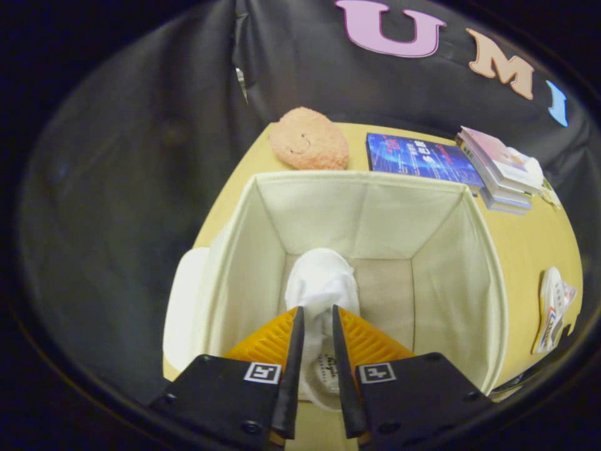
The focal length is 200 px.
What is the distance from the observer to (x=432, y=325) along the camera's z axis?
0.163 m

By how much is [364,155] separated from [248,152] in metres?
0.302

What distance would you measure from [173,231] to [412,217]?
0.601 m

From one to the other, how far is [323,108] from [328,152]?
401 millimetres

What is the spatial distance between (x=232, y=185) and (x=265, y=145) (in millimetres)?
175

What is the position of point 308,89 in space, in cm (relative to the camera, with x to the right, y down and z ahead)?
(0.8, -52.2, 54.4)

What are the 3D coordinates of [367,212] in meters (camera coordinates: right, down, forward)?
(0.066, -0.016, 0.194)

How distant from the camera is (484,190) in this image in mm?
313

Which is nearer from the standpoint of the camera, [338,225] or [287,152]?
[338,225]

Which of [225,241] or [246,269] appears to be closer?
[225,241]

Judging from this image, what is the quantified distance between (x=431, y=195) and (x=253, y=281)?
18.0 centimetres

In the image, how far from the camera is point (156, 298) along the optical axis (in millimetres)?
444

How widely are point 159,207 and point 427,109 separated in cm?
90.0

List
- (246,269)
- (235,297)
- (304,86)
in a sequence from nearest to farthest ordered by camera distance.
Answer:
(235,297) < (246,269) < (304,86)

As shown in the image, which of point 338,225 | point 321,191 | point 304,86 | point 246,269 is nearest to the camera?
point 246,269

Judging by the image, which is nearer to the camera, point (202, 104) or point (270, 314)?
point (270, 314)

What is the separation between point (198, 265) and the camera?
1.048 feet

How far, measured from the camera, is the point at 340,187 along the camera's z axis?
17.4cm

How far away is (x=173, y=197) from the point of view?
1.657 ft

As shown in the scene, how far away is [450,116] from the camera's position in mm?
473

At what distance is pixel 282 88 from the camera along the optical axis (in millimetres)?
549

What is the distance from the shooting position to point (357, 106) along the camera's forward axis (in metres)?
0.567

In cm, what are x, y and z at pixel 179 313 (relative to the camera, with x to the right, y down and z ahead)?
(-20.4, 15.9, 26.3)
